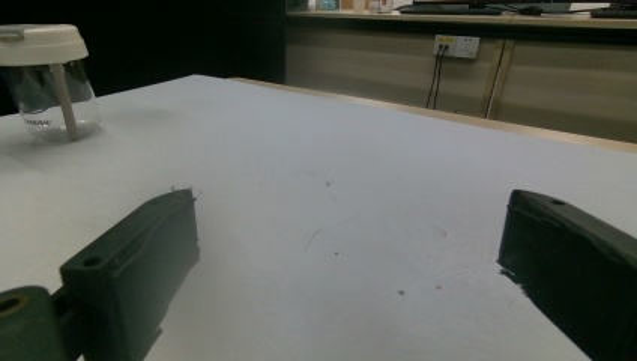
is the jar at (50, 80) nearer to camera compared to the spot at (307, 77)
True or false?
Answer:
True
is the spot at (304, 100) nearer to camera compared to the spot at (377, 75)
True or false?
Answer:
True
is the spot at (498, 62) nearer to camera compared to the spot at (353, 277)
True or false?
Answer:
False
